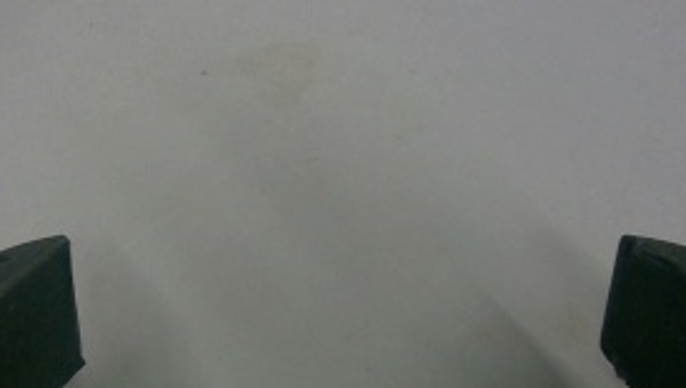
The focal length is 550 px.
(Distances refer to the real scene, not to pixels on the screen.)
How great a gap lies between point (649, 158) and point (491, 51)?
0.045 meters

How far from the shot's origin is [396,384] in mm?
101

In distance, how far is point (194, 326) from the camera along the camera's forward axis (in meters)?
0.101

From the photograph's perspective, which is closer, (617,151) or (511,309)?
(511,309)

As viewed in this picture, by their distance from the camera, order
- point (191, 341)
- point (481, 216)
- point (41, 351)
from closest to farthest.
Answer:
point (41, 351), point (191, 341), point (481, 216)

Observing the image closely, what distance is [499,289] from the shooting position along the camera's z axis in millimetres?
113

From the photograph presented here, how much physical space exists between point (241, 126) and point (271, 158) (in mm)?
11

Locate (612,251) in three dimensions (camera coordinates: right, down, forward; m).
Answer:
(0.056, 0.012, 0.120)

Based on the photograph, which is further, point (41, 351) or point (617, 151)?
point (617, 151)

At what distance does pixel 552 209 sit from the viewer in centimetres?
12.4

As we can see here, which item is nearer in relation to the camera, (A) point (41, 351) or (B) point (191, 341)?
(A) point (41, 351)

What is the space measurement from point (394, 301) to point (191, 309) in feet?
0.131

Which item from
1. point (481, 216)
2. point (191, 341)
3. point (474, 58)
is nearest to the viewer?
point (191, 341)

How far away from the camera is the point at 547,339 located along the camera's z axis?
109 millimetres

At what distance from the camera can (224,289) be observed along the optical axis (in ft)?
0.348

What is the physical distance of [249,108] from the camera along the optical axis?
12.9 cm

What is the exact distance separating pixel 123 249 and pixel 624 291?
0.090 m

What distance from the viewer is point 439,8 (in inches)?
5.98

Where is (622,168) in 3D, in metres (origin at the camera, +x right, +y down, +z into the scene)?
(0.063, -0.005, 0.131)

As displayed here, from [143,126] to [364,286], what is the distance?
0.062 m

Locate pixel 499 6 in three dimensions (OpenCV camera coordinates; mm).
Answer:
(42, -51, 154)

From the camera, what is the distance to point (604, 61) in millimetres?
148
